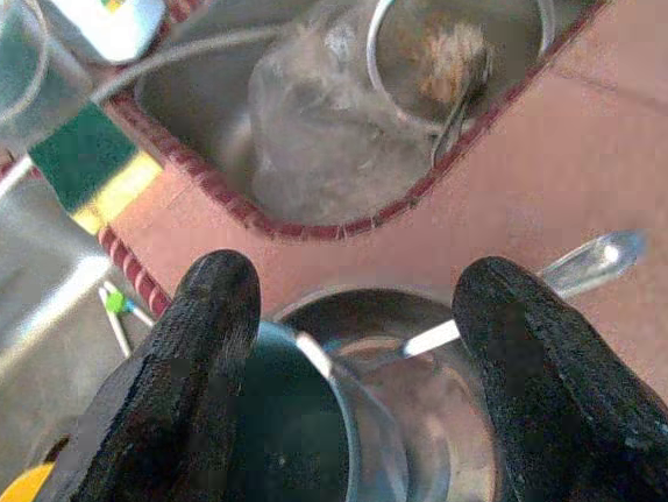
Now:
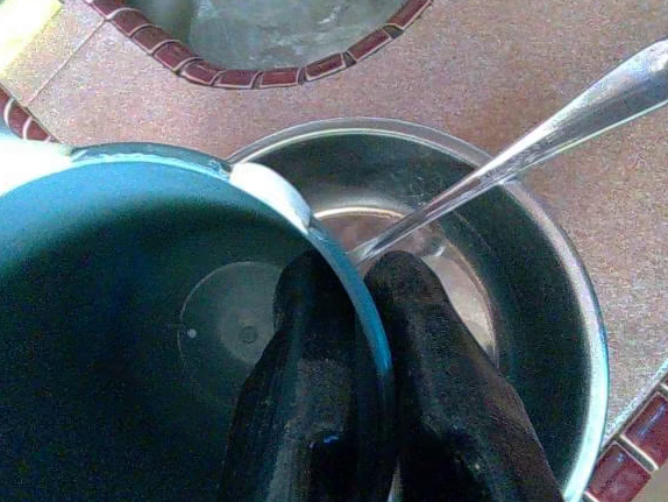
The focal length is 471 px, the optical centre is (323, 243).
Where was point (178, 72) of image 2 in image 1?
[246, 224]
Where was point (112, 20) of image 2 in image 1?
[197, 182]
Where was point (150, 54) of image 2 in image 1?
[225, 209]
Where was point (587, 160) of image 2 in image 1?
hidden
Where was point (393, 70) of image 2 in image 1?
[411, 231]
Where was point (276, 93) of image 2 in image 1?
[321, 245]
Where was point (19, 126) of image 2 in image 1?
[120, 260]
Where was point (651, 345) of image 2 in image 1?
hidden
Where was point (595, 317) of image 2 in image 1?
hidden
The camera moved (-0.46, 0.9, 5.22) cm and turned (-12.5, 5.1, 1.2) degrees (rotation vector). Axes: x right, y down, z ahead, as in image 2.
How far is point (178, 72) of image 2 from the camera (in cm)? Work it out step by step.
In image 1: (246, 224)
Lens distortion: small
Without the rotation = (246, 224) rotated by (12.5, -5.1, -1.2) degrees = (197, 119)
Shift in y = 119 - 72 = 47 px
Pixels from centre = 119 - 243 = -124 px
Depth = (focal length * move down - pixels from centre * move ahead) / shift = (471 * 0.9 - (-124) * 5.22) / 47 = (423.9 - (-647.28)) / 47 = 1071.18 / 47 = 22.8 cm
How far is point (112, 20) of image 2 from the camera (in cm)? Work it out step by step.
In image 1: (197, 182)
Lens distortion: small
Without the rotation = (197, 182) rotated by (12.5, -5.1, -1.2) degrees = (140, 73)
Shift in y = 73 - 20 = 53 px
Pixels from centre = 73 - 243 = -170 px
Depth = (focal length * move down - pixels from centre * move ahead) / shift = (471 * 0.9 - (-170) * 5.22) / 53 = (423.9 - (-887.4)) / 53 = 1311.3 / 53 = 24.7 cm
